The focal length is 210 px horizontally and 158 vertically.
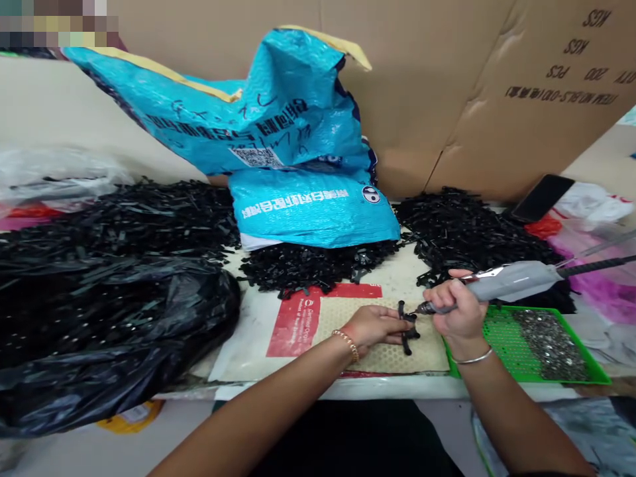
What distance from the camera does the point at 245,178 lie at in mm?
466

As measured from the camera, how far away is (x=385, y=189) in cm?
60.9

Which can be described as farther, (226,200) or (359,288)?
(226,200)

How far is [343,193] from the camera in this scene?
0.423 m

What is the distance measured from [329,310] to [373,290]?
113mm

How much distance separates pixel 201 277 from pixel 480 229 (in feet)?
1.900

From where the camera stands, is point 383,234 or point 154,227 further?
point 154,227

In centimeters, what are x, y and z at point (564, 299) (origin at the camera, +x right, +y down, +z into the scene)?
(52.6, 17.5, 35.7)

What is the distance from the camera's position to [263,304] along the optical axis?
0.441 meters

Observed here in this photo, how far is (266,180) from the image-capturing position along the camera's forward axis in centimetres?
44.0

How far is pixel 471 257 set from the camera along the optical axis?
0.422 m

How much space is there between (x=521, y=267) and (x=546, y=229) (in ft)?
1.671

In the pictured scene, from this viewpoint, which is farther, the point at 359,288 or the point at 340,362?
the point at 359,288

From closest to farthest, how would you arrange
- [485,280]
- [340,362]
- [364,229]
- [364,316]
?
[485,280]
[340,362]
[364,316]
[364,229]

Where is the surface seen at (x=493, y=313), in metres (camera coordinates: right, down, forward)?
(0.357, 0.205, 0.369)

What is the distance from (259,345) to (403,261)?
14.59 inches

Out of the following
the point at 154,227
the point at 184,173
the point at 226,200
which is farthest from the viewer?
the point at 184,173

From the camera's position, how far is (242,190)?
463 mm

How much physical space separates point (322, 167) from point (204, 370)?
0.541 m

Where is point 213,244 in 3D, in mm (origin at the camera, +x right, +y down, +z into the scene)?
(-247, 20, 562)

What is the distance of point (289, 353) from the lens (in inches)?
14.62

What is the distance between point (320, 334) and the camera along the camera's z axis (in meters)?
0.369

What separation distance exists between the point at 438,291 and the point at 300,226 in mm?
282
